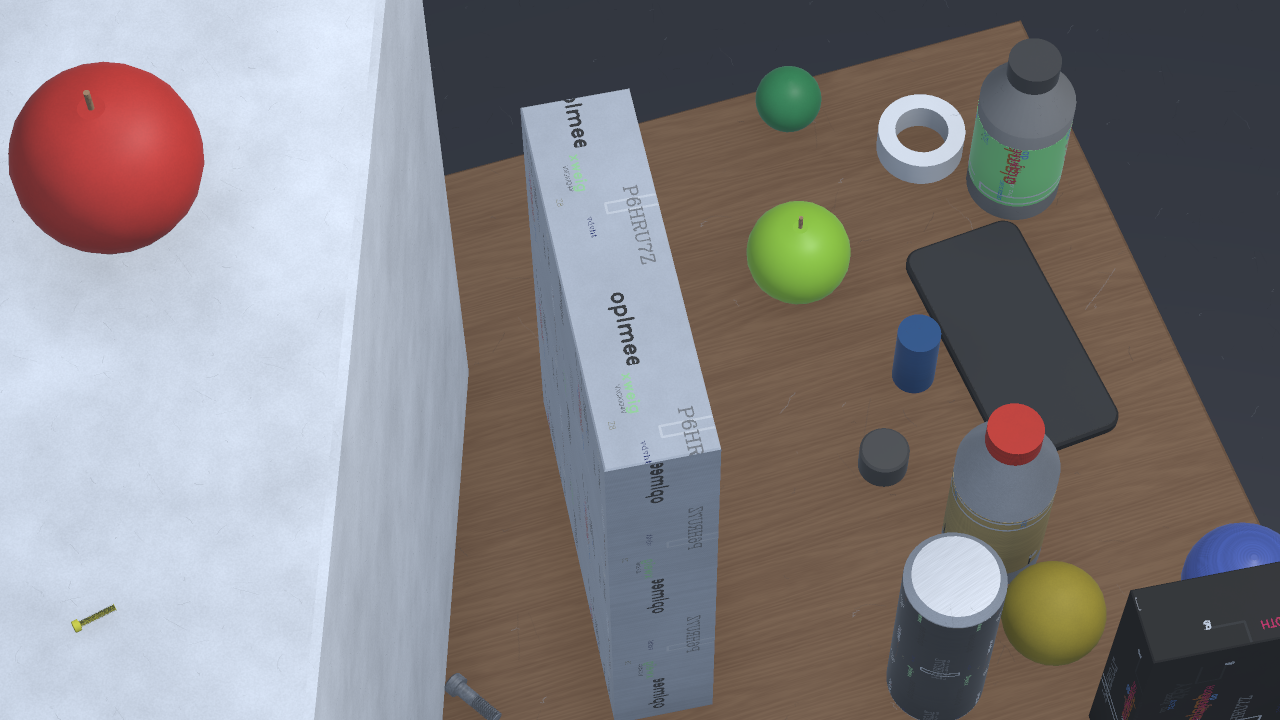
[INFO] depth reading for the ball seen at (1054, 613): 5 feet.
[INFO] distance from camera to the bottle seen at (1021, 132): 5 feet.
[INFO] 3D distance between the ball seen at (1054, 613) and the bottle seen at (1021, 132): 1 foot.
